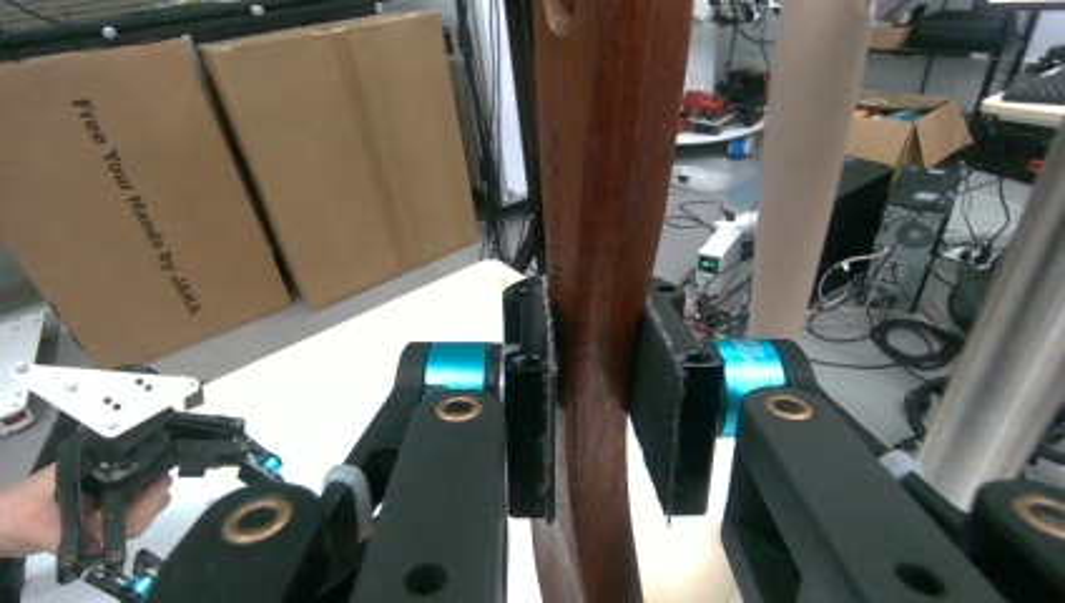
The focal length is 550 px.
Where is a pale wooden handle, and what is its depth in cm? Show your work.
Position in the image: (815, 152)
Edges: (761, 159), (840, 173)
Size in the image = sqrt((840 - 761)^2 + (173 - 159)^2) = 80 px
Actual size: about 1.8 cm
Depth = focal length * actual size / size in the image = 550 * 1.8 / 80 = 12.4 cm
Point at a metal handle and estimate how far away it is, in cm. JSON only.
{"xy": [1003, 350], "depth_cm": 11.4}
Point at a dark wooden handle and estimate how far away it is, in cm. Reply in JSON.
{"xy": [609, 152], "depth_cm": 7.3}
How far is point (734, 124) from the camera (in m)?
2.824
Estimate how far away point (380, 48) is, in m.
1.794
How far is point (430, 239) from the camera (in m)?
2.173
